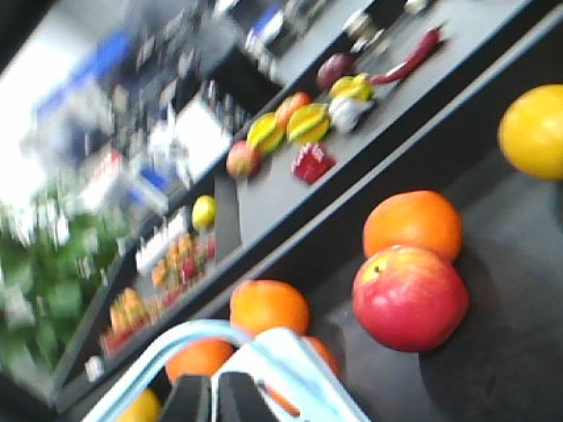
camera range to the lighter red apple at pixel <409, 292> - 55.5 centimetres
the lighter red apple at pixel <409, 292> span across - 9.7 centimetres
